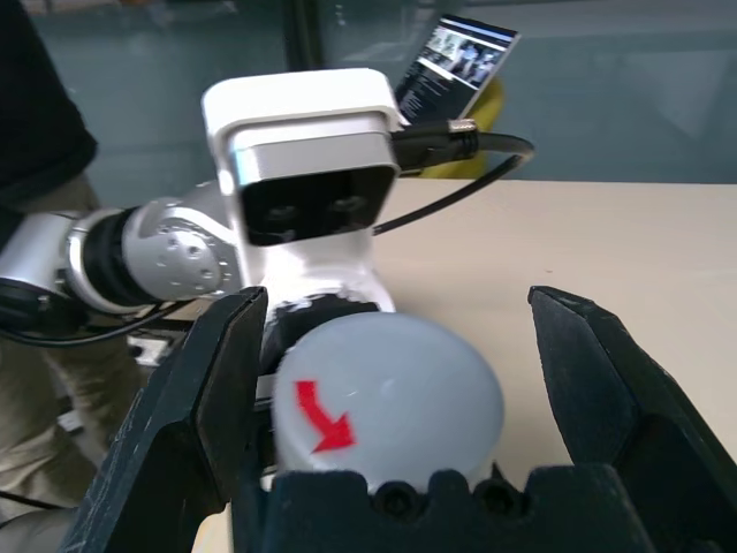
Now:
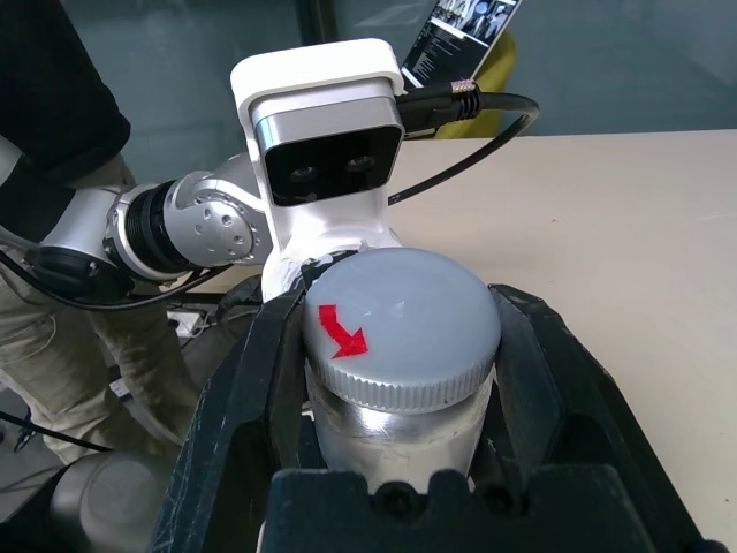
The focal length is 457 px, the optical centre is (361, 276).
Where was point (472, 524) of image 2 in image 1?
on the gripper
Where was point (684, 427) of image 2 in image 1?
hidden
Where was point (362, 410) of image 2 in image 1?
hidden
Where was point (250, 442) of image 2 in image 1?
on the gripper
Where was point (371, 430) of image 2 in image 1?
hidden
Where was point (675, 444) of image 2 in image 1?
hidden
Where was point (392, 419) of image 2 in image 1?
hidden
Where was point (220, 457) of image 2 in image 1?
on the gripper
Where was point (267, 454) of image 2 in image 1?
on the gripper
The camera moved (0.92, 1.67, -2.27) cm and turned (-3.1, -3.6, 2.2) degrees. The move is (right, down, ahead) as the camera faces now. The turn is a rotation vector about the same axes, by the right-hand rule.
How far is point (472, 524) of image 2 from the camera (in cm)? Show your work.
Same point in image 1: it moves with the camera, so can't triangulate
Estimated depth ≈ 5.6 cm
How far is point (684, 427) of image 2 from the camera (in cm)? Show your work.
Same point in image 1: hidden, so can't triangulate
Estimated depth ≈ 27.5 cm
